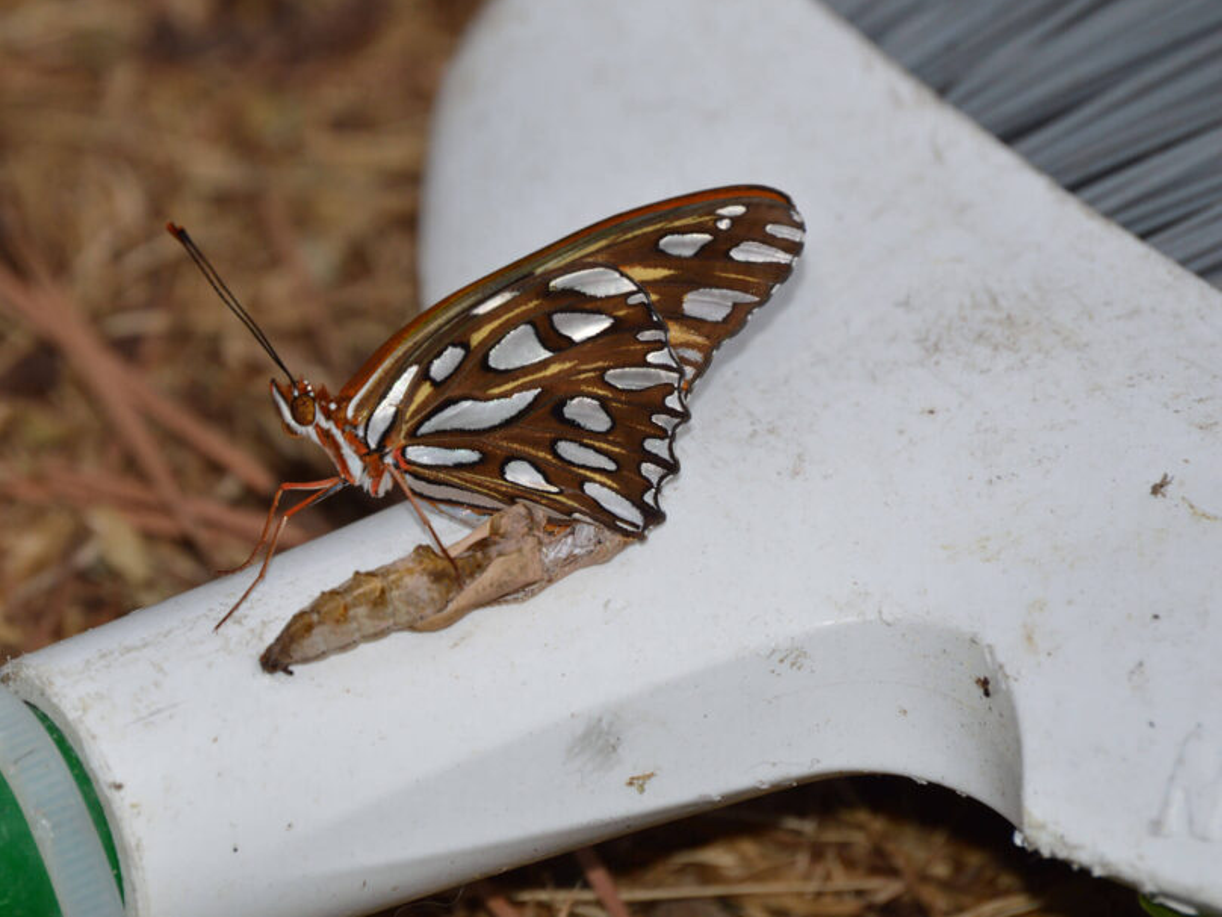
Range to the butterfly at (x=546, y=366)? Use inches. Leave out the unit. 7.2
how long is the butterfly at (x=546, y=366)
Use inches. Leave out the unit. 2.2
